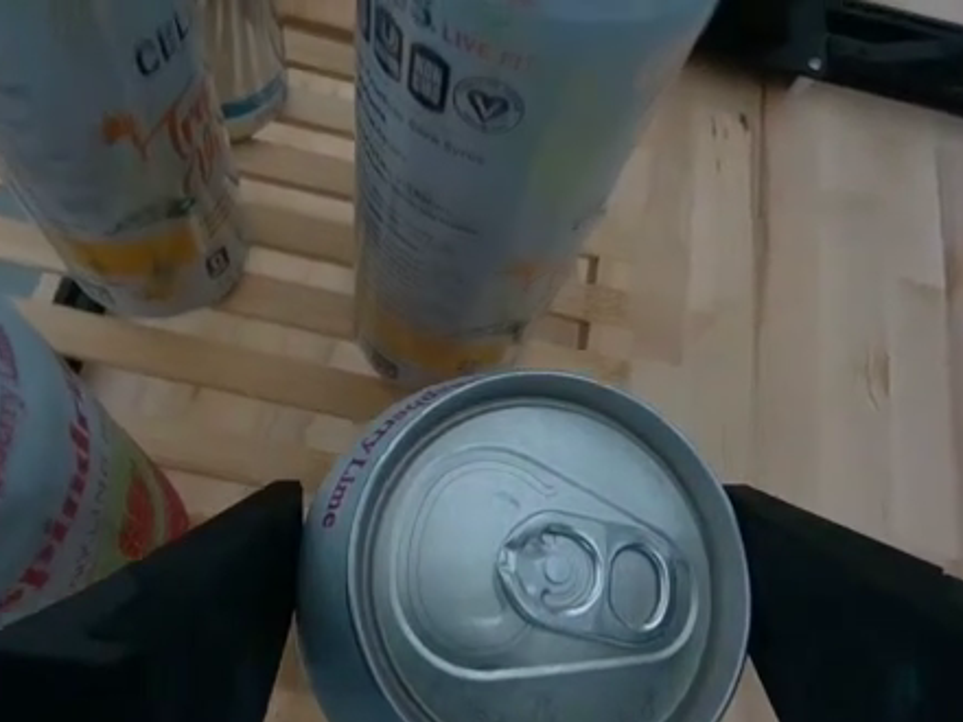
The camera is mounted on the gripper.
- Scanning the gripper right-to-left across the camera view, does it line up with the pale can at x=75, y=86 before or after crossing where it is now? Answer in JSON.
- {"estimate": "after"}
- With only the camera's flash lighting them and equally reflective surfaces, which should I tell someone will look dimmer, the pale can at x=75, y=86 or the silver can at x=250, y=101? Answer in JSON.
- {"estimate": "the silver can"}
